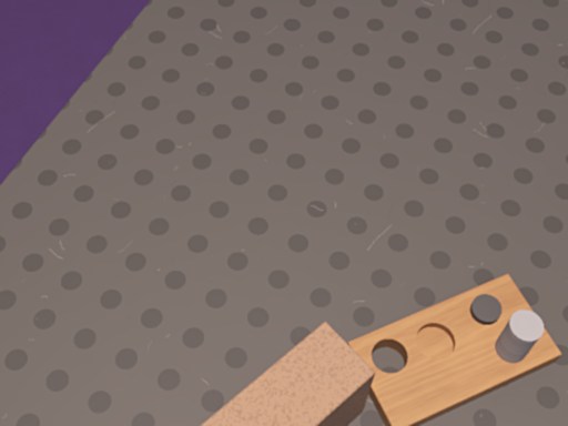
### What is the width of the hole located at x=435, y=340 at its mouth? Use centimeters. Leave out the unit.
2.8

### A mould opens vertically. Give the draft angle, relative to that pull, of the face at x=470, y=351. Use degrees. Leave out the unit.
90

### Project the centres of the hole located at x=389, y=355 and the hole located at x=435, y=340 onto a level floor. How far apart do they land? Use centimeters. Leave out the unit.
3.6

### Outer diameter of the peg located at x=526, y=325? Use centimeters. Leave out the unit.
2.3

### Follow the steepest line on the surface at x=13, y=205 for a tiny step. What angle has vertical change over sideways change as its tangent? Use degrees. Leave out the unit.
0

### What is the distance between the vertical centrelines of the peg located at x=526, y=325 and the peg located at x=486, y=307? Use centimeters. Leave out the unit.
3.2

